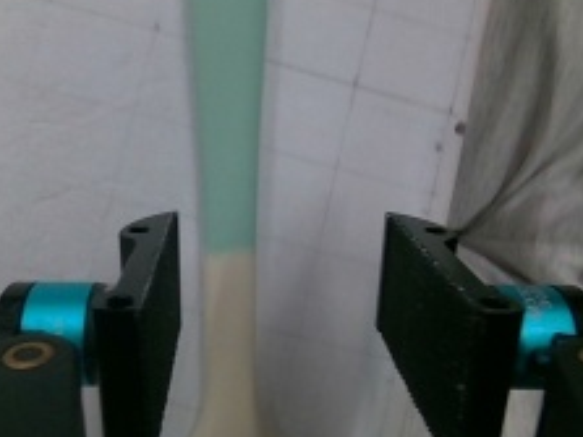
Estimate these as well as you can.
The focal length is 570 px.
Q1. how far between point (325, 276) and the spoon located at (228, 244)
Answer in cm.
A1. 2.3 cm.

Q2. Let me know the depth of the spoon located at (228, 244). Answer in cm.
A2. 12.5 cm.

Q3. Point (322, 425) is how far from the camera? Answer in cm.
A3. 12.6 cm.

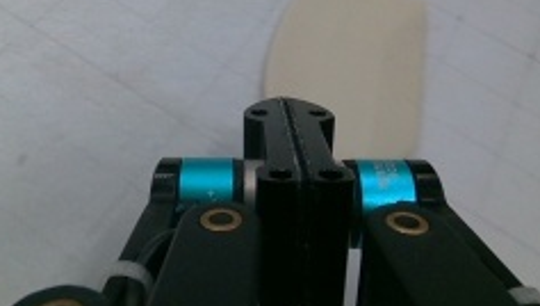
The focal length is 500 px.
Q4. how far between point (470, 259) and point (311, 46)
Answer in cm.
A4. 8.7 cm.

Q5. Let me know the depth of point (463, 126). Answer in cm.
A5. 13.5 cm.

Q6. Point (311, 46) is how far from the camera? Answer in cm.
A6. 13.6 cm.

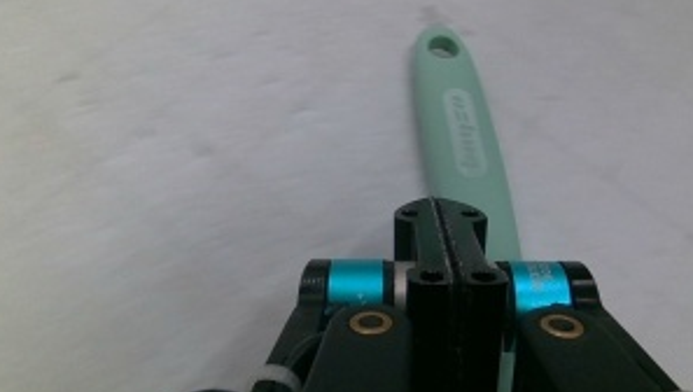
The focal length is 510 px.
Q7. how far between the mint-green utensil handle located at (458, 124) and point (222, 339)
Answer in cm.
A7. 7.3 cm.

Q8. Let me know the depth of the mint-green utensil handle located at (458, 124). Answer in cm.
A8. 12.3 cm.

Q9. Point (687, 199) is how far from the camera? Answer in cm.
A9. 12.1 cm.

